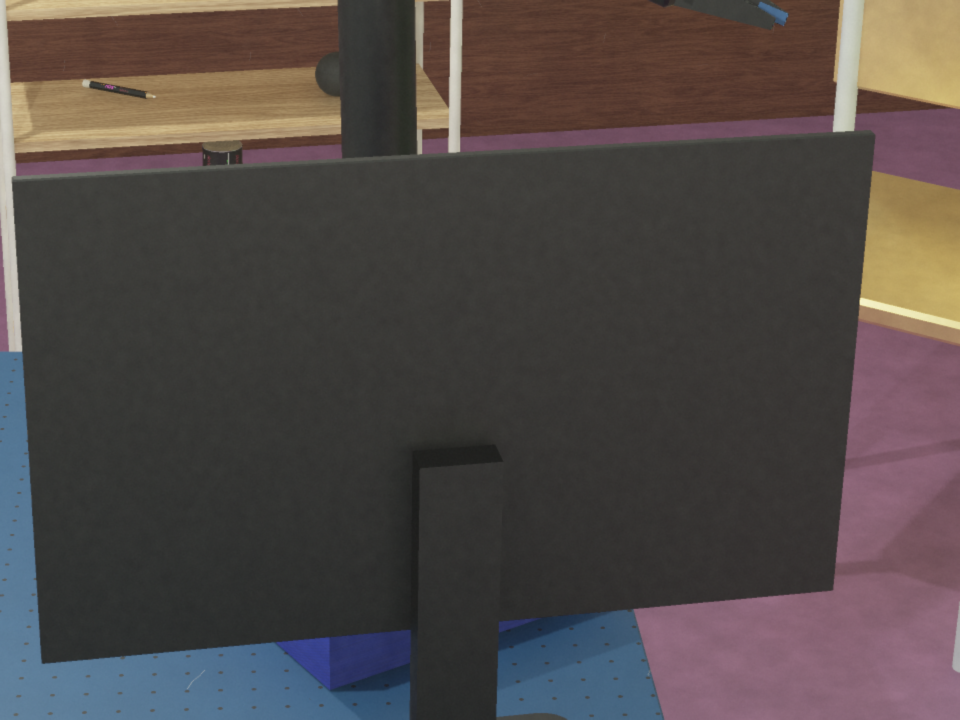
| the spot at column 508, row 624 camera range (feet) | 6.4 |
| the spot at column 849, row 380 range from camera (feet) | 5.5 |
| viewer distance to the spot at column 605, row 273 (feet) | 5.2 |
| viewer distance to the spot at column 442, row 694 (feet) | 5.5 |
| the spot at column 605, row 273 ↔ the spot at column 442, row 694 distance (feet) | 1.0 |
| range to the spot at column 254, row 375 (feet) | 5.2 |
